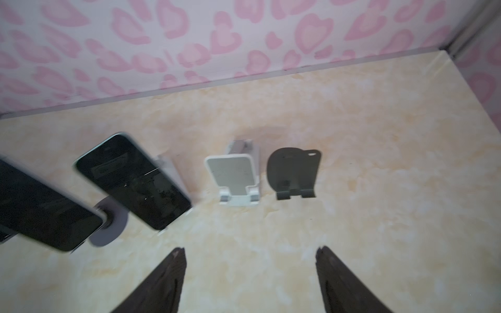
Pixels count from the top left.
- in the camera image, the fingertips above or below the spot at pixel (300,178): below
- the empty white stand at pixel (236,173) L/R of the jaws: left
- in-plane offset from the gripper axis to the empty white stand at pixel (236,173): left 0.019 meters / down 0.043 meters
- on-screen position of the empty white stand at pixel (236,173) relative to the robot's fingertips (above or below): above
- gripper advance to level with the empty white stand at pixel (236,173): 0.151 meters
